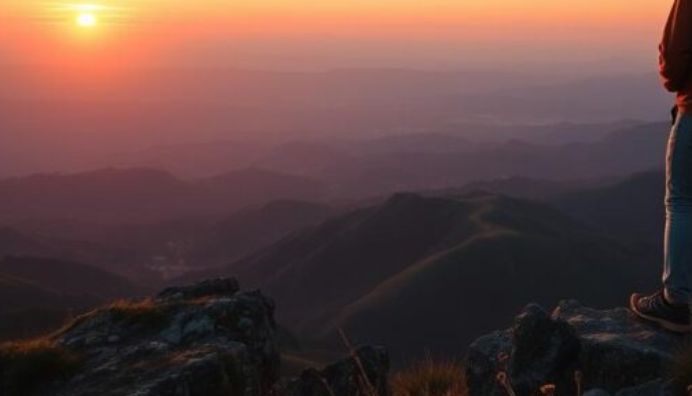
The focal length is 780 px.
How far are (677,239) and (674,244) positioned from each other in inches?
2.1

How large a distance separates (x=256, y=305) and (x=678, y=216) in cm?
758

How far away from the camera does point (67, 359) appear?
10.9 metres

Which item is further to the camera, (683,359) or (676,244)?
(676,244)

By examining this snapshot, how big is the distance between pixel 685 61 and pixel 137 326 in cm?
901

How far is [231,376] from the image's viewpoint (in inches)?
387

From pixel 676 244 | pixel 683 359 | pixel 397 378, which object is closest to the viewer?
pixel 683 359

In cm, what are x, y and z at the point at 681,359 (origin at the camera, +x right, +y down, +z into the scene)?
(251, 121, 556)

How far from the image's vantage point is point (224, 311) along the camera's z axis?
12.1 meters

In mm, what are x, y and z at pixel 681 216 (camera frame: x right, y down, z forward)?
(2927, 163, 6498)

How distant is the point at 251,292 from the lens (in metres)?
13.5

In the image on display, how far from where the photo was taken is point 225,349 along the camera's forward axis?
10301mm

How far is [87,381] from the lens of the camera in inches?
405

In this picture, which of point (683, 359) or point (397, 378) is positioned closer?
point (683, 359)

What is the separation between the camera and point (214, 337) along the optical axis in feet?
37.5

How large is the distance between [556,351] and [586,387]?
0.44 meters

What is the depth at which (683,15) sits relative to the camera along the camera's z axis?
5.86 metres

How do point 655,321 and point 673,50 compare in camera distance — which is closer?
point 673,50

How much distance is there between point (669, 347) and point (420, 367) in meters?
3.19

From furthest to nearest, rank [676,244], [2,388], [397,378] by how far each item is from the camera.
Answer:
[2,388] → [397,378] → [676,244]

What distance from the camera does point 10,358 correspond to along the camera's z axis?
1100 cm

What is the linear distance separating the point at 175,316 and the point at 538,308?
682cm

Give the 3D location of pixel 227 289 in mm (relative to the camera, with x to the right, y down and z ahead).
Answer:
(-2309, 1819, 15630)
